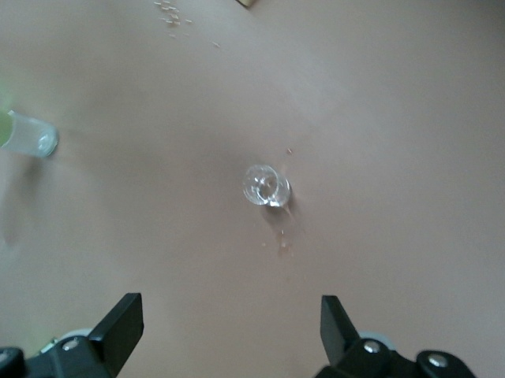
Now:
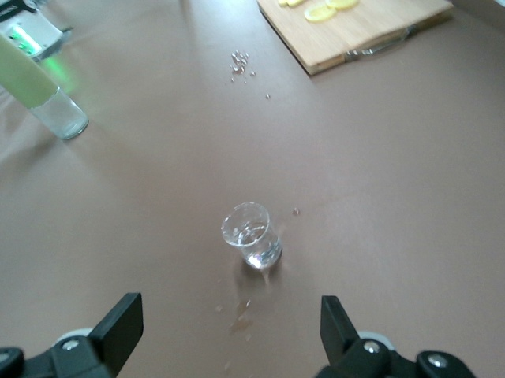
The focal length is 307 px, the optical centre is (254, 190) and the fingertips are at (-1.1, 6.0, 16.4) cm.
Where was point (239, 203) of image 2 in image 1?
[247, 168]
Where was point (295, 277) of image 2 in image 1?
[309, 203]
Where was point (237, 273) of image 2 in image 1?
[265, 214]
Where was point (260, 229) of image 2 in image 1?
[270, 177]
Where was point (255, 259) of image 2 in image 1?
[275, 202]
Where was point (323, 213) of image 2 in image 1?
[310, 144]
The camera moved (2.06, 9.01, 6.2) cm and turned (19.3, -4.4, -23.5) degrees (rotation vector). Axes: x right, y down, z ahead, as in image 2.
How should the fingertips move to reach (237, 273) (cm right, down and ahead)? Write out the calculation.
In image 1: (265, 214)
Lens distortion: small
Without the rotation = (265, 214) rotated by (-19.3, 4.4, 23.5) degrees = (256, 330)
Parallax in y = 330 − 273 = 57 px
Pixels from centre = 330 − 190 = 140 px
Depth = (focal length × move down − pixels from centre × move ahead) / parallax = (307 × 9.01 − 140 × 6.2) / 57 = (2766.07 − 868) / 57 = 1898.07 / 57 = 33.3 cm
Right of the camera = (x − centre x) × depth / focal length = (237 − 254) × 33.3 / 307 = -1.8 cm
Down from the camera = (y − centre y) × depth / focal length = (273 − 190) × 33.3 / 307 = 9.0 cm
Offset = (right, down, depth) − fingertips = (-1.8, 9.0, 33.3) − (-1.1, 6.0, 16.4) = (-0.7, 3.0, 16.9) cm
Would the fingertips close on that exact spot? no
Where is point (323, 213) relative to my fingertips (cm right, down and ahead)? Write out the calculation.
In image 1: (310, 144)
Lens distortion: small
Without the rotation = (310, 144) rotated by (-19.3, 4.4, 23.5) degrees = (328, 278)
Parallax in y = 278 − 213 = 65 px
Pixels from centre = 278 − 190 = 88 px
Depth = (focal length × move down − pixels from centre × move ahead) / parallax = (307 × 9.01 − 88 × 6.2) / 65 = (2766.07 − 545.6) / 65 = 2220.47 / 65 = 34.2 cm
Right of the camera = (x − centre x) × depth / focal length = (323 − 254) × 34.2 / 307 = 7.7 cm
Down from the camera = (y − centre y) × depth / focal length = (213 − 190) × 34.2 / 307 = 2.6 cm
Offset = (right, down, depth) − fingertips = (7.7, 2.6, 34.2) − (-1.1, 6.0, 16.4) = (8.8, -3.4, 17.8) cm
Would the fingertips close on that exact spot? no
